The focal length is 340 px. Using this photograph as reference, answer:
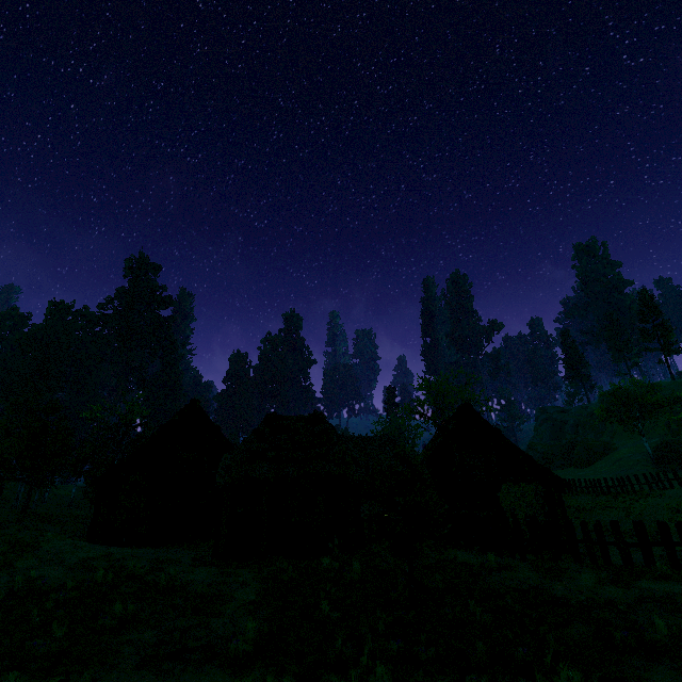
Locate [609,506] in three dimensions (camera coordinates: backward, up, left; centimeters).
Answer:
(-2603, -1265, -2046)

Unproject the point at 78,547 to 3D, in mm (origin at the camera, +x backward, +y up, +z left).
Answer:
(-13367, -8083, 10297)

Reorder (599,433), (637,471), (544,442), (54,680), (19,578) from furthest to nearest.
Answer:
(544,442), (599,433), (637,471), (19,578), (54,680)

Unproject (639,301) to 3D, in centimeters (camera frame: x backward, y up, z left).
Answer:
(-6047, 709, -5300)

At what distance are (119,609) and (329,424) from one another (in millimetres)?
13215

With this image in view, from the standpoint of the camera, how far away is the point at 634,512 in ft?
78.5

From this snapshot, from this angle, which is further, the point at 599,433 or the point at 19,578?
the point at 599,433

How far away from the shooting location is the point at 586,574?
9.83m

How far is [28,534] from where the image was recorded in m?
19.8

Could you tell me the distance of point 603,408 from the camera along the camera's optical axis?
136 feet

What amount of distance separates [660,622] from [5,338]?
107 m

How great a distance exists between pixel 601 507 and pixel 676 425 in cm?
3461

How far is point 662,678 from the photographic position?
5262mm

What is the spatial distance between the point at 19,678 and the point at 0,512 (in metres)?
30.1

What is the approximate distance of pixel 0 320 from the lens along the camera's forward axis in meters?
78.2

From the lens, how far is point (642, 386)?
1547 inches

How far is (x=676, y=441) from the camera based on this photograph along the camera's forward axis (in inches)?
1556

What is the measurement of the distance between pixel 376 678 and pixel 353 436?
43.9 meters

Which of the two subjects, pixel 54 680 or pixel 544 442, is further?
pixel 544 442

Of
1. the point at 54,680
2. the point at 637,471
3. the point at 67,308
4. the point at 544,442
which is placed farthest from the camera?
the point at 67,308

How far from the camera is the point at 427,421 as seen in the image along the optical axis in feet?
160

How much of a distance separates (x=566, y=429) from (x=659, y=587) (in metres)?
67.9

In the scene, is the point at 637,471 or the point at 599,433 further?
the point at 599,433
